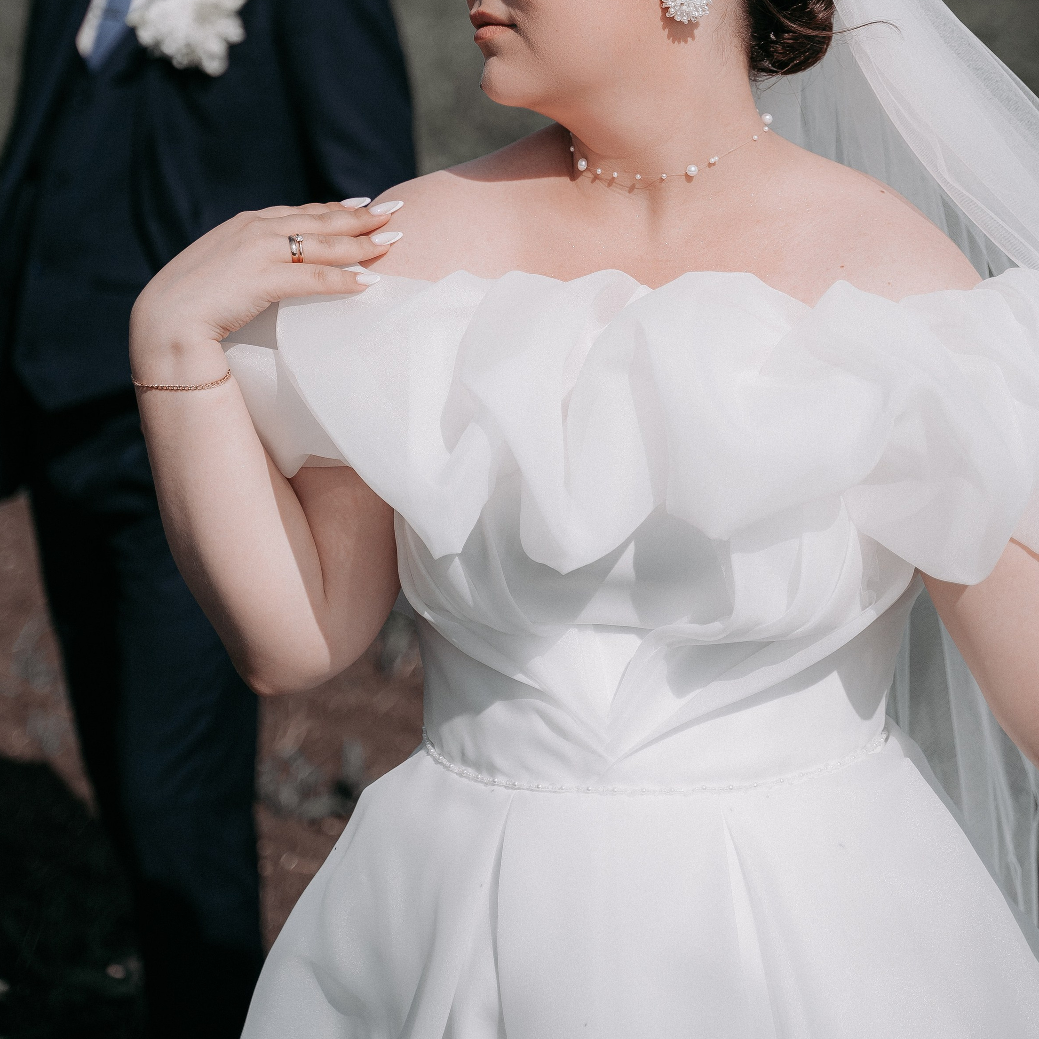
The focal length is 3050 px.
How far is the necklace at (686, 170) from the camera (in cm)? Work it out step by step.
Edge pixels: (571, 156), (773, 130)
Physical size ≈ 12.8 cm
Apparent size = √((773 − 571)² + (156 − 130)²) = 204 px
Distance from the camera = focal length × physical size / apparent size = 3050 × 12.8 / 204 = 191.4 cm
